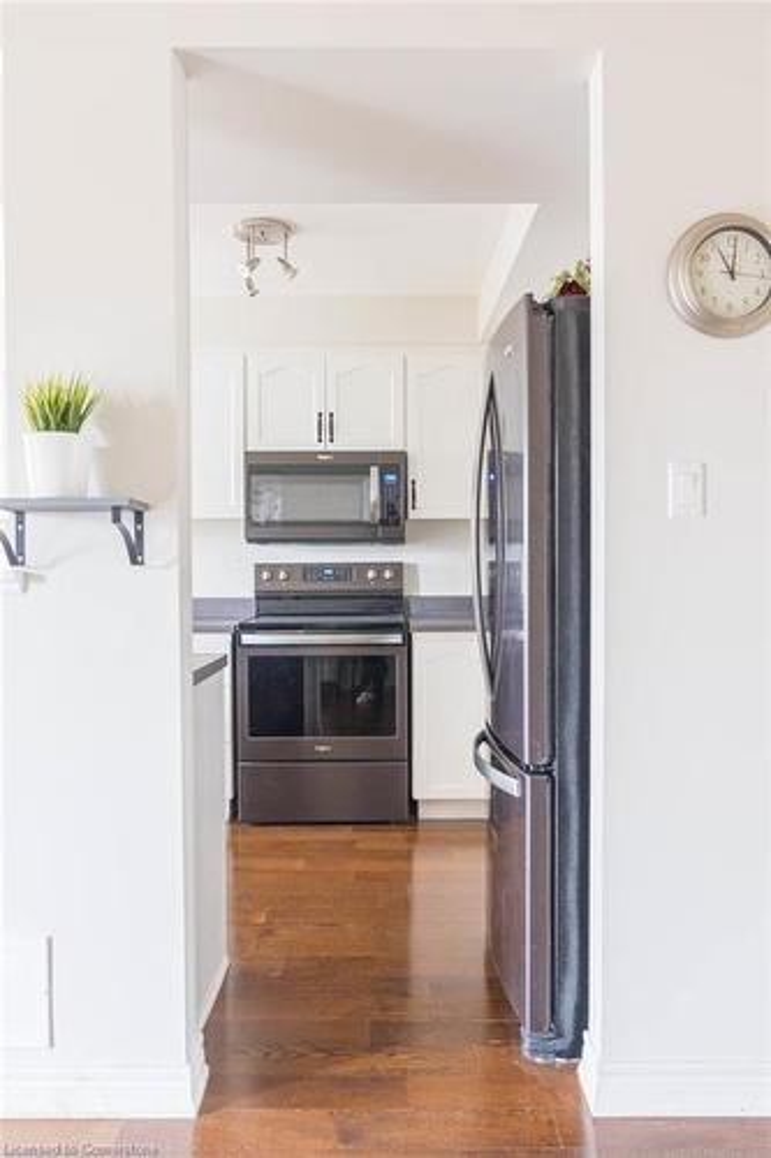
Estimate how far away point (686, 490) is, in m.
1.68
